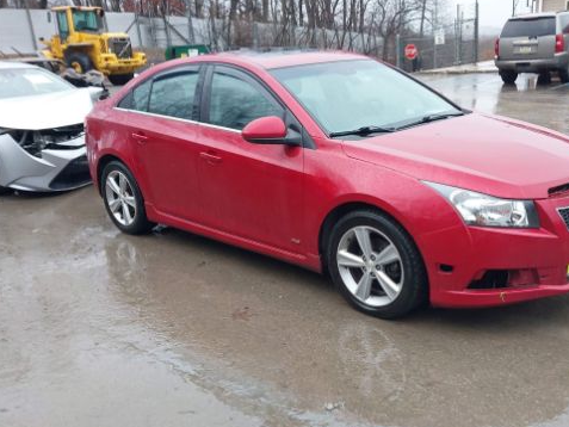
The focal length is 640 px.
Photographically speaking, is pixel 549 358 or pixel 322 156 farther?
pixel 322 156

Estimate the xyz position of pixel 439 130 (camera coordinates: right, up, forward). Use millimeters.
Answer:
(1077, 576, 4408)

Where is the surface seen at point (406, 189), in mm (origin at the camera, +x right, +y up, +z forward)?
(716, 144, 3732)

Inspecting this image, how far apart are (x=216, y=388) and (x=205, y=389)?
0.19 feet

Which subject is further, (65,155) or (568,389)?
(65,155)

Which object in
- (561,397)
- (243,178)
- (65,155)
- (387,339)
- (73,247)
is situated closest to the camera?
(561,397)

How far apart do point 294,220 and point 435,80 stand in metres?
20.3

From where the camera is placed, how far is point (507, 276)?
143 inches

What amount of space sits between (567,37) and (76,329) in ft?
56.5

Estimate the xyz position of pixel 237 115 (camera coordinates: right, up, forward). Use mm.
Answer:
(-345, 733, 4818)

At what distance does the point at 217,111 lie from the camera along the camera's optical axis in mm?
4970

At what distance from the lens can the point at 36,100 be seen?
8.62 meters

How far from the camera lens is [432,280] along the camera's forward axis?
147 inches

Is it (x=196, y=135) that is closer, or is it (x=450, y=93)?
(x=196, y=135)

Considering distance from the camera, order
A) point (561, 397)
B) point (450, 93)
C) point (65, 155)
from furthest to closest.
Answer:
point (450, 93) > point (65, 155) > point (561, 397)

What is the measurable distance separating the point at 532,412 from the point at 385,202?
4.66 ft

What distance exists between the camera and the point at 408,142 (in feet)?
13.5

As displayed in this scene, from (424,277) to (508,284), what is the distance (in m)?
0.49

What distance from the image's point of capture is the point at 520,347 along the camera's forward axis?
3607 mm

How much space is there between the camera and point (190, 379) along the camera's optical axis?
11.7 ft

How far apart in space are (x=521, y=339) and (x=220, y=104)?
2.78 m

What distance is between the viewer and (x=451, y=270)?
11.9 feet

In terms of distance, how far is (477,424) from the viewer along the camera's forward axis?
2.97 metres
